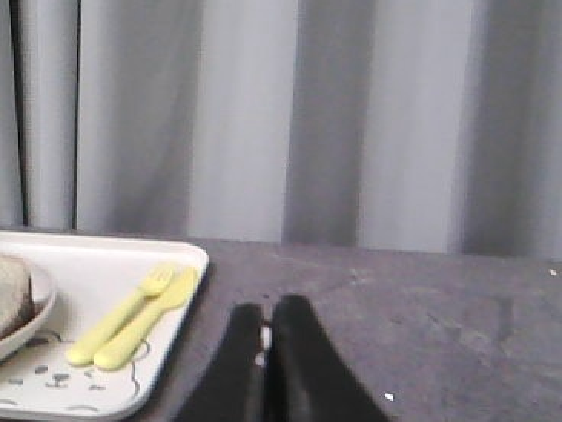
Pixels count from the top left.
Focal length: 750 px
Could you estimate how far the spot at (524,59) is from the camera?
0.736 m, roughly.
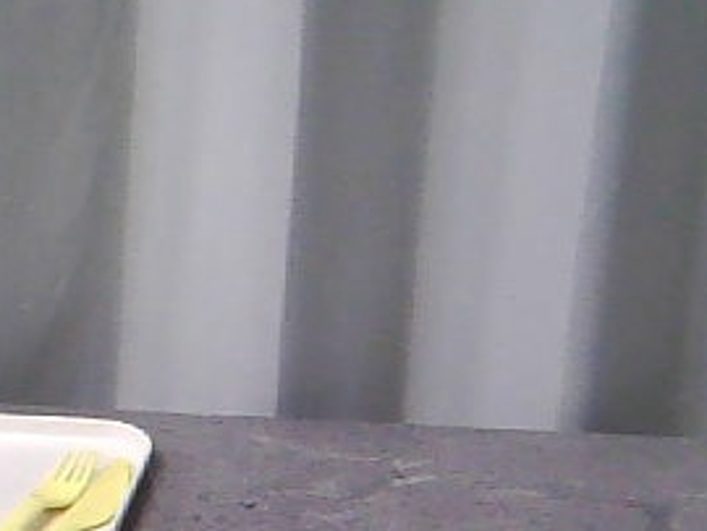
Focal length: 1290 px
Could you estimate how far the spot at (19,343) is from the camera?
0.796 m, roughly.
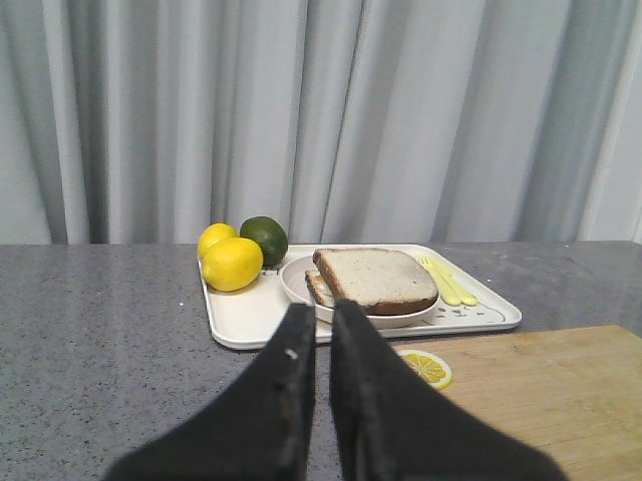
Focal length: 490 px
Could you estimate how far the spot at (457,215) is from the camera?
0.956 m, roughly.
